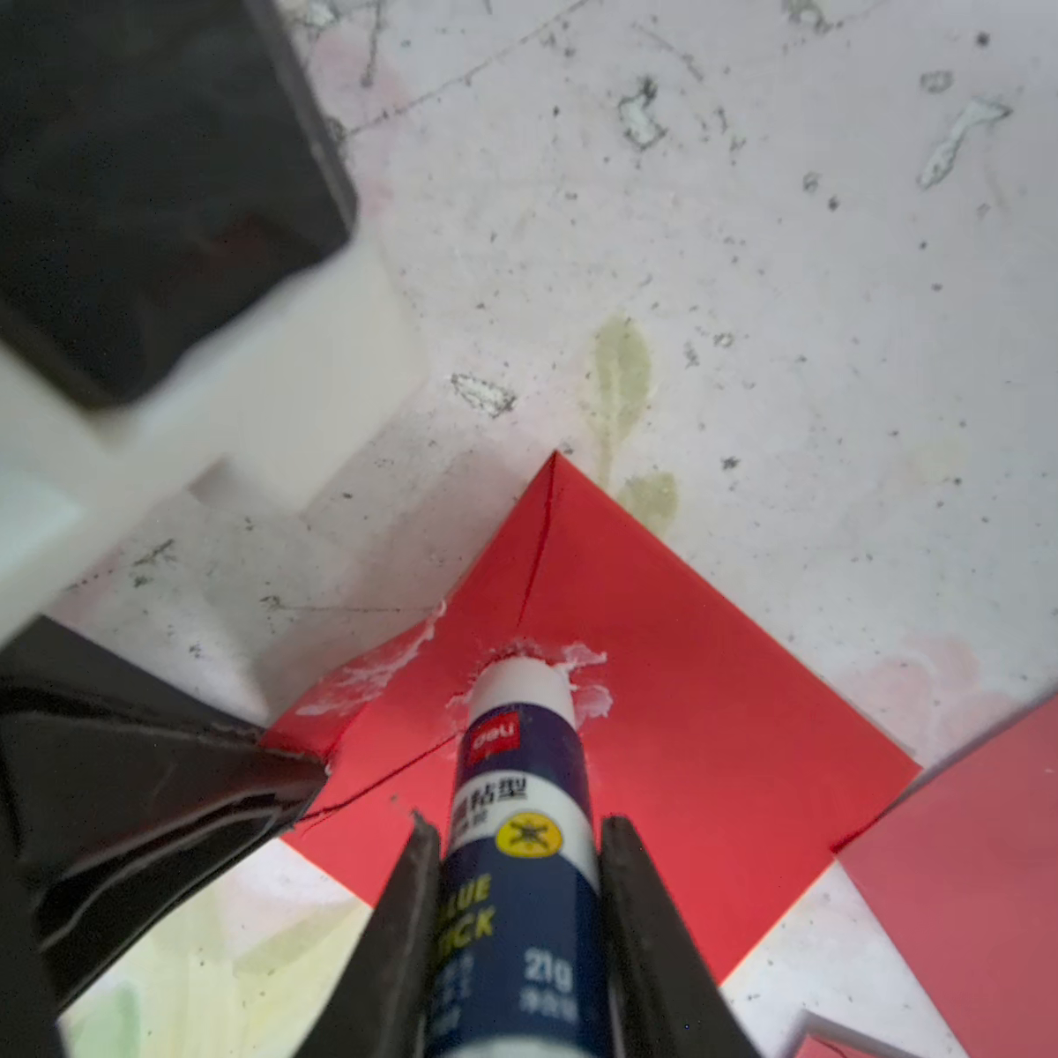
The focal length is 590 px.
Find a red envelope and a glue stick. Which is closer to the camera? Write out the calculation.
Red envelope: at (746, 769), depth ≈ 14.2 cm
Glue stick: at (517, 1001), depth ≈ 6.2 cm
Depths: 6.2 < 14.2
Closer to the camera: glue stick
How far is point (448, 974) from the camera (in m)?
0.066
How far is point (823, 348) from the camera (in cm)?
13.1
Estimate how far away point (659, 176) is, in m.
0.127
